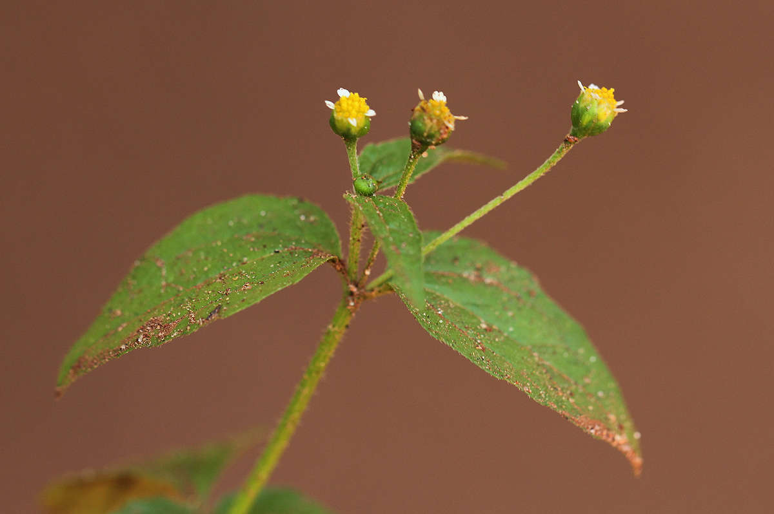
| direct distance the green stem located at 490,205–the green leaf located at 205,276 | 2.8cm |
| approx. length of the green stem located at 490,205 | 2.5cm |
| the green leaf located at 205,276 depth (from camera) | 12.0cm |
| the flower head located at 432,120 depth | 11.5cm |
